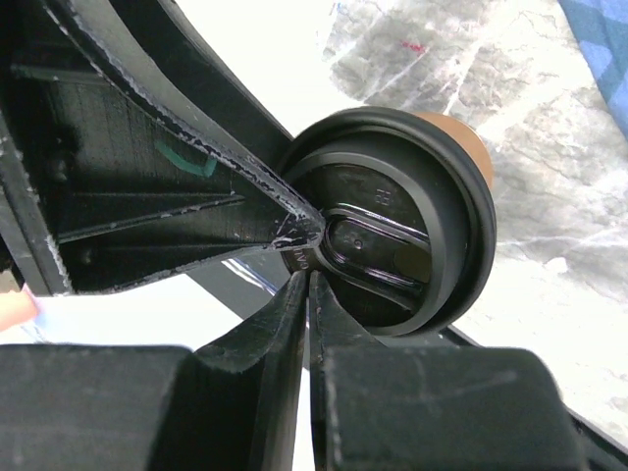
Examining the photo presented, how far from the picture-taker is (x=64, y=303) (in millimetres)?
556

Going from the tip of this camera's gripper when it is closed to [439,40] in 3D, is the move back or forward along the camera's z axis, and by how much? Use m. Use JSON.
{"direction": "forward", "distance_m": 0.039}

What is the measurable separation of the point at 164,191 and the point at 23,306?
0.678m

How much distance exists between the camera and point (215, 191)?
0.113m

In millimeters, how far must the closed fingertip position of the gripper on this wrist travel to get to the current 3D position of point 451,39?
136

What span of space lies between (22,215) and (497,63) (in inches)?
7.59

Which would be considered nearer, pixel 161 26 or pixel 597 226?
pixel 161 26

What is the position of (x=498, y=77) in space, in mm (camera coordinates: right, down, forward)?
(84, -74, 182)

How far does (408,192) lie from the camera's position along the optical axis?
0.119 metres

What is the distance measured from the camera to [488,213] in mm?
118

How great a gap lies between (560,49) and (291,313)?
0.164 metres

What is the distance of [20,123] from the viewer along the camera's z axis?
7.5 centimetres

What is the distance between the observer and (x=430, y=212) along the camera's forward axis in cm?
11.2

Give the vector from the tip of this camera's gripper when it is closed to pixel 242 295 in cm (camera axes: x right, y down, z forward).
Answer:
(-6.3, 3.5, 18.4)

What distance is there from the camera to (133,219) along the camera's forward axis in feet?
0.335

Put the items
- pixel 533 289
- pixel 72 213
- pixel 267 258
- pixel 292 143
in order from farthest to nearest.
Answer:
pixel 267 258, pixel 533 289, pixel 292 143, pixel 72 213

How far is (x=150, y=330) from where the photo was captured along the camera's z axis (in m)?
0.445

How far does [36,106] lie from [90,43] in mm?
22

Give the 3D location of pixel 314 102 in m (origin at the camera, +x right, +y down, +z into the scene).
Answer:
(-0.004, -0.080, 0.236)

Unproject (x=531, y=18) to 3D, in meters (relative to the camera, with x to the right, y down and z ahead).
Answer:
(0.092, -0.094, 0.167)

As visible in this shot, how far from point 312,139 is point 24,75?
3.31 inches

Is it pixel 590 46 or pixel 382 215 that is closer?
pixel 382 215

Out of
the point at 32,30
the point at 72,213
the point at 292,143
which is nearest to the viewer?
the point at 32,30

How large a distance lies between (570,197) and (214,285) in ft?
0.917

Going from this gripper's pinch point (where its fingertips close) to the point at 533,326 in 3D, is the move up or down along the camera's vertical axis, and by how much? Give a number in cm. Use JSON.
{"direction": "down", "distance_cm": 3.5}

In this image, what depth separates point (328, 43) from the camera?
21.7 cm

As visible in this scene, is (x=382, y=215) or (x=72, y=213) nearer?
(x=72, y=213)
